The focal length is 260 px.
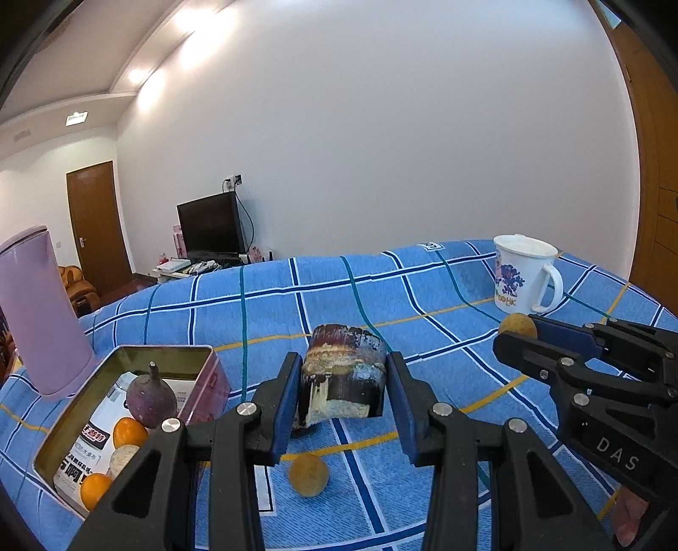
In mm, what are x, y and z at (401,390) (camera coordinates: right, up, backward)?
(22, -36, -89)

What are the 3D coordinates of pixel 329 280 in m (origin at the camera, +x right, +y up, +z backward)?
(-0.018, 0.016, -0.365)

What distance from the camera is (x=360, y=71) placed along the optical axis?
1008mm

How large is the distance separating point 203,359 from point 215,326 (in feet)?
0.31

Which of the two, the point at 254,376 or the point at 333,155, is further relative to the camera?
the point at 333,155

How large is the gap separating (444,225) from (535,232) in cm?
47.5

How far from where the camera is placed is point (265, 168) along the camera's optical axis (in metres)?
1.51

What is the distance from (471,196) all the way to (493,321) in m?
1.00

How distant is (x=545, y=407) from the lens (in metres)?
0.16

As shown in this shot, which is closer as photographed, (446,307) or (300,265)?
(446,307)

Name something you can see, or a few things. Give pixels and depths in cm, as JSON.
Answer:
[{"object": "dark chunk", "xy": [342, 377], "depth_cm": 9.7}]

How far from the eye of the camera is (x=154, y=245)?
8.552ft

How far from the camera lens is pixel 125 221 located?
2926mm

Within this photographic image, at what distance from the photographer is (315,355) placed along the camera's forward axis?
0.11m

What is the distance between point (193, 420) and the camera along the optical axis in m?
0.15

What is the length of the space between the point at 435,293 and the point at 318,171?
1.24 meters

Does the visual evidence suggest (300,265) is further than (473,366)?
Yes

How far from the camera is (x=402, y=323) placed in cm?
32.1
